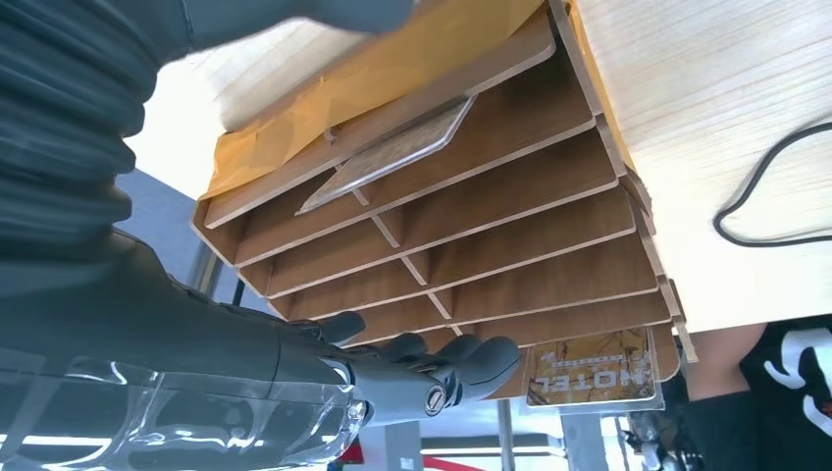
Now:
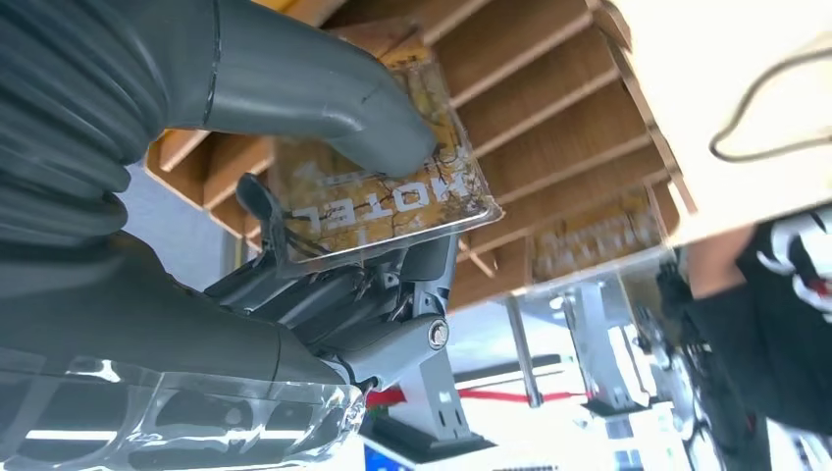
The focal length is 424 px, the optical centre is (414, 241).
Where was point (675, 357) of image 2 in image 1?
[667, 461]
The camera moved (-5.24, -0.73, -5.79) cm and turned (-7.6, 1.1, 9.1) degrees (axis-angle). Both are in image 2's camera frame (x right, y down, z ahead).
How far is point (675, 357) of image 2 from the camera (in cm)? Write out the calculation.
Same point in image 1: (667, 461)
Lens distortion: small
Corrected for the turn = (667, 461) rotated by (7.6, -1.1, -9.1) degrees = (669, 354)
Disparity in x = 669 - 675 = -6 px, too small to triangulate
Depth ~ 163.3 cm
